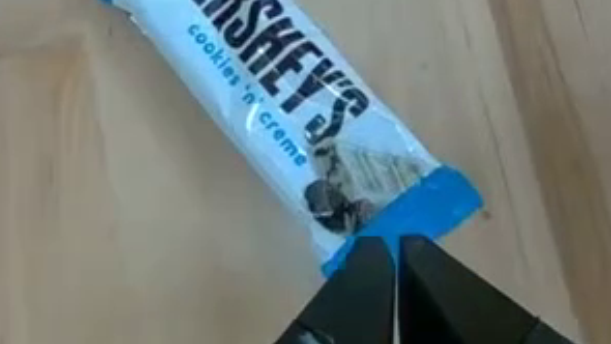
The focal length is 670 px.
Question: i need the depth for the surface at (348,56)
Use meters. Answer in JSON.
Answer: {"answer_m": 0.141}

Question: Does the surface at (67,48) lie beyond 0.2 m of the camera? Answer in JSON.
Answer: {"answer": false}

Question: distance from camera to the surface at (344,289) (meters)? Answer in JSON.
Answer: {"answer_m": 0.086}

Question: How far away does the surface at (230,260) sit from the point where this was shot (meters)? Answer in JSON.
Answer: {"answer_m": 0.142}

